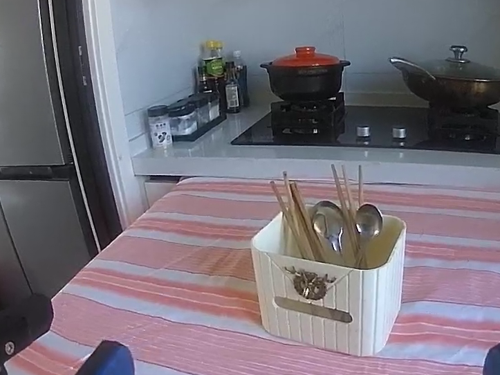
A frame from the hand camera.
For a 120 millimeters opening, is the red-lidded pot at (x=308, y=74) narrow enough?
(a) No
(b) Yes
a
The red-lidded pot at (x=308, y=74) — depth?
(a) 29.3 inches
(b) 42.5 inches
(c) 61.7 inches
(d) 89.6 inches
b
